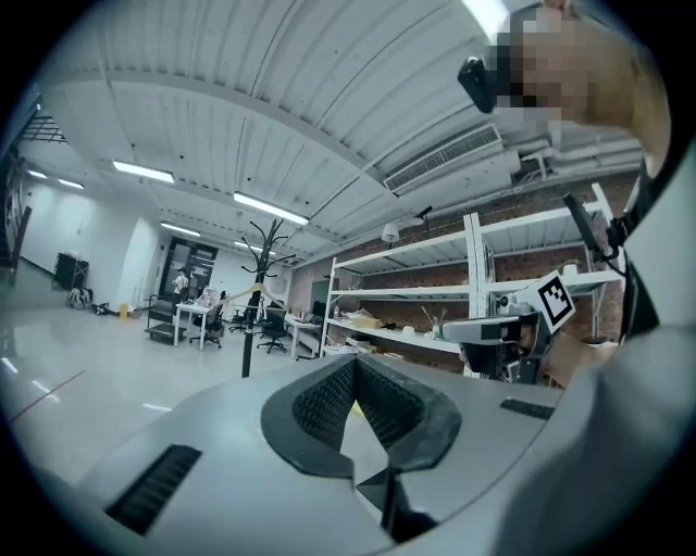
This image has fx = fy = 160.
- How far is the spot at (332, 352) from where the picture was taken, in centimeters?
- I'd estimate 219.1 cm.
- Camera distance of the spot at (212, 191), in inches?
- Its depth is about 89.1 in.
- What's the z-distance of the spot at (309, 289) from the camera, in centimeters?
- 476.5 cm or so.
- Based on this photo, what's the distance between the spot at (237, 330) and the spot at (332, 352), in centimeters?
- Approximately 391.5 cm.
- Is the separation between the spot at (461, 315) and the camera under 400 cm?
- Yes.
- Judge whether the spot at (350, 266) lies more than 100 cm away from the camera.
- Yes.
